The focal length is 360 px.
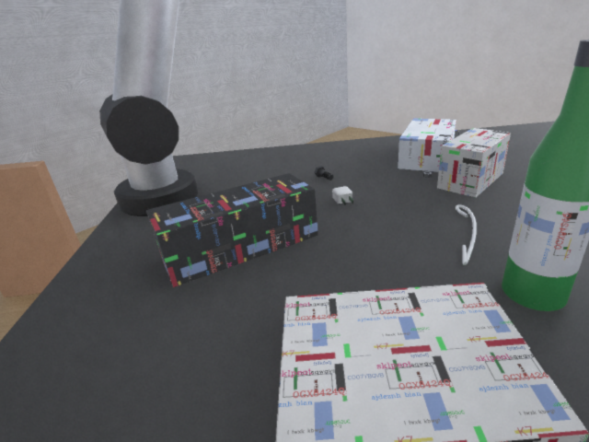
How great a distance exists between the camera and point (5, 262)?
78.23 inches

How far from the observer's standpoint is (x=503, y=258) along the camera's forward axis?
0.406 metres

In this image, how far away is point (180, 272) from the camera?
1.371 feet

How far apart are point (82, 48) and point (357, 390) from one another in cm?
284.2

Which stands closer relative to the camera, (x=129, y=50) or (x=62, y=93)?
(x=129, y=50)

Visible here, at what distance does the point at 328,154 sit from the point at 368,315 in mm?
532

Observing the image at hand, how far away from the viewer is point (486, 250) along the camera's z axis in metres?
0.424

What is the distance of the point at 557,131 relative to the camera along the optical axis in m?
0.275

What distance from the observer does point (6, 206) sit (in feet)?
6.062

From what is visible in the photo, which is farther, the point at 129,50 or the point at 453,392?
the point at 129,50

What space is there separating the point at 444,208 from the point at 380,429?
1.235 ft

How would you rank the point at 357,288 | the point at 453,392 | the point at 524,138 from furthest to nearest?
the point at 524,138 > the point at 357,288 > the point at 453,392

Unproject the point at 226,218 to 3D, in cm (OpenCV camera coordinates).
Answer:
(-7.6, -0.3, 41.9)

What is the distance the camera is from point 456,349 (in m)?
0.273

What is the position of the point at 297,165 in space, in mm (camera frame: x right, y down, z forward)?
(7, -114, 748)

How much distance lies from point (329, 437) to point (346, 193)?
0.385m

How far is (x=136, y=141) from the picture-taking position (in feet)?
1.788

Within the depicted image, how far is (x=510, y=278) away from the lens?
34.3 cm

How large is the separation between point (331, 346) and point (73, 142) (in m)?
2.752

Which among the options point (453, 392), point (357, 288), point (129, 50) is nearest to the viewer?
point (453, 392)

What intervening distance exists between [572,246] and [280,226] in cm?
30.4

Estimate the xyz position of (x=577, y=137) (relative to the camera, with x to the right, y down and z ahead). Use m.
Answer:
(0.218, -0.064, 0.263)
